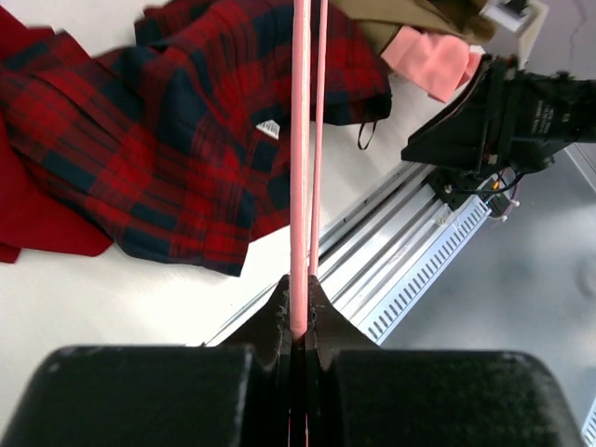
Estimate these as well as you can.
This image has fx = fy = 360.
Please report the distance between the lens and the spot at 2,170. I need it in m. Approximately 0.283 metres
Distance between the spot at 2,170 and the spot at 552,331 please
I need it in m. Approximately 0.769 metres
how far apart the spot at 227,74 and the spot at 63,393
I need it in m. Approximately 0.377 metres
Which sits further from the lens, the spot at 434,22 or the spot at 552,331? The spot at 552,331
The spot at 537,140 closer than the spot at 63,393? Answer yes or no. No
